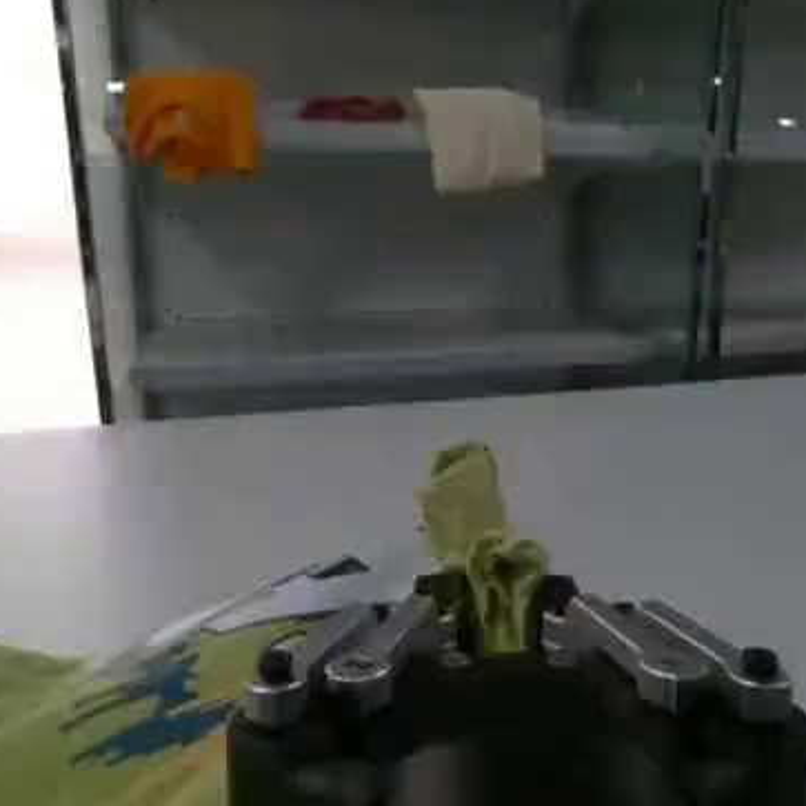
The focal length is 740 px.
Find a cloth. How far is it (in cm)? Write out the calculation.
Location: (480, 121)
Edges: (429, 140), (542, 140)
Apparent size = 542 - 429 = 113 px
Physical size ≈ 19.0 cm
Distance from the camera = focal length * physical size / apparent size = 740 * 19.0 / 113 = 124.4 cm
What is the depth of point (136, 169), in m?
1.348
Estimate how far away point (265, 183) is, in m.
1.433
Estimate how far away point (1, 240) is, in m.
1.518
